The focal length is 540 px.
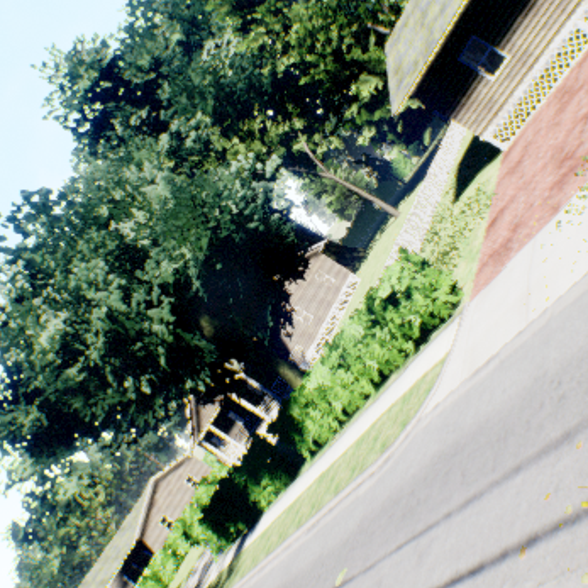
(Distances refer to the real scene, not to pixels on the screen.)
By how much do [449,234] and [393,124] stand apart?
2707 cm

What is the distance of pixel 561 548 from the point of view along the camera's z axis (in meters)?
6.01

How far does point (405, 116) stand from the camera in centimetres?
4424

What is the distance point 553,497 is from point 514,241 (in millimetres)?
8041

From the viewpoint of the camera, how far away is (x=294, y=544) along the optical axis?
16.9 m

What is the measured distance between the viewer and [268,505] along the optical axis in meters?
24.9

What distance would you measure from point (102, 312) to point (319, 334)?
27.3 meters

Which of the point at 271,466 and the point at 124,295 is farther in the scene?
the point at 271,466

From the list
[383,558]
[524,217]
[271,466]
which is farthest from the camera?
[271,466]

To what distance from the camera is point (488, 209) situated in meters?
17.7

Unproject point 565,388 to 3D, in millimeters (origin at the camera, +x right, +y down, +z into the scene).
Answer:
(3719, 1260, 7545)

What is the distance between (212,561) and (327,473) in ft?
57.5

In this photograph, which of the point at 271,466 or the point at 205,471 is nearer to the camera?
the point at 271,466

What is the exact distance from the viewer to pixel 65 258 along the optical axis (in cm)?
1672

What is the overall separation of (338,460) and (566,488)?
11220 mm

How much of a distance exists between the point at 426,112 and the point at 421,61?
26448 mm

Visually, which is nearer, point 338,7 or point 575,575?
point 575,575

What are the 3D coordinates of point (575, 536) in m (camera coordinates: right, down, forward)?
(2.93, 2.48, 5.90)

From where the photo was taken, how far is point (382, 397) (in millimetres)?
16462

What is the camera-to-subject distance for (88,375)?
16.9m

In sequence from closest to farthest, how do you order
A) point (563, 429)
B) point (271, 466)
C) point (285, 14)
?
point (563, 429)
point (271, 466)
point (285, 14)

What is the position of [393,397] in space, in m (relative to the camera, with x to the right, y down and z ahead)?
(2.76, 2.75, 15.24)

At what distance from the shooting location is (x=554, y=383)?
25.8ft
